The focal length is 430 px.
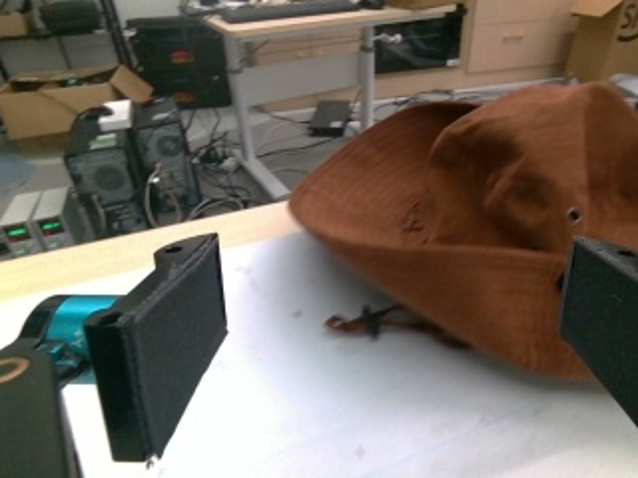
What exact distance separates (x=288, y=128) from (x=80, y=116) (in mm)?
1057

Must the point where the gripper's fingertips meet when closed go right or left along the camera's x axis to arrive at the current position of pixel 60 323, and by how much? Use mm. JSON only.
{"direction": "left", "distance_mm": 63}

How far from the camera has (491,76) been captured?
2.80 meters

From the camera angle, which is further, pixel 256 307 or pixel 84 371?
pixel 256 307

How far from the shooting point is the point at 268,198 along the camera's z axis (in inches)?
65.47

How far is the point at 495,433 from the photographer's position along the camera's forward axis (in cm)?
21.0

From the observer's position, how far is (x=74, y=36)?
2.59m

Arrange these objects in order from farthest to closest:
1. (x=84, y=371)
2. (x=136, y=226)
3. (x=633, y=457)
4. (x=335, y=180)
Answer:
(x=136, y=226), (x=335, y=180), (x=633, y=457), (x=84, y=371)

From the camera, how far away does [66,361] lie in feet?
0.24

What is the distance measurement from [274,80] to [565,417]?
1769mm

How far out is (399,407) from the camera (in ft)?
0.74

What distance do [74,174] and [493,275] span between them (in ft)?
4.62

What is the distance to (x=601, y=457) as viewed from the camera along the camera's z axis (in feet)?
0.64

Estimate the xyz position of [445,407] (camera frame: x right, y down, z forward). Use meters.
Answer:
(0.067, 0.089, 0.224)

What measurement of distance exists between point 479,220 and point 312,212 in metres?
0.12

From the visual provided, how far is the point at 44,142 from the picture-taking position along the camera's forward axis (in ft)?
7.46

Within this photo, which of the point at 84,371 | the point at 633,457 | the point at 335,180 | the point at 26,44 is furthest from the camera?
the point at 26,44

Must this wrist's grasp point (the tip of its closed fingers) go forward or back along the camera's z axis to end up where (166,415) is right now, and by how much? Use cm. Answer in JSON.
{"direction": "back", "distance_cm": 3.7}

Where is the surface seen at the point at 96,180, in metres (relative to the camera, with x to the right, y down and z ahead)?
(-0.671, -0.179, 1.359)

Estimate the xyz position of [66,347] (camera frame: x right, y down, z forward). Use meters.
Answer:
(-0.042, 0.018, 0.076)

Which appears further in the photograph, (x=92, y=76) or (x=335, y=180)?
(x=92, y=76)

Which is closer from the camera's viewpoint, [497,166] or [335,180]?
[497,166]

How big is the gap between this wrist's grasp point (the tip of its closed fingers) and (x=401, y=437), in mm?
137

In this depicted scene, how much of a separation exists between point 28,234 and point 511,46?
2.81m

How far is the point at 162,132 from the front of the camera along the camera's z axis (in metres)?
1.53

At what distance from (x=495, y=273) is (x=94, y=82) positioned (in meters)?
2.51

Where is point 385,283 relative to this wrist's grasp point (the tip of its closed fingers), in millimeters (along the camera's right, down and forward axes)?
(18, 16, 116)
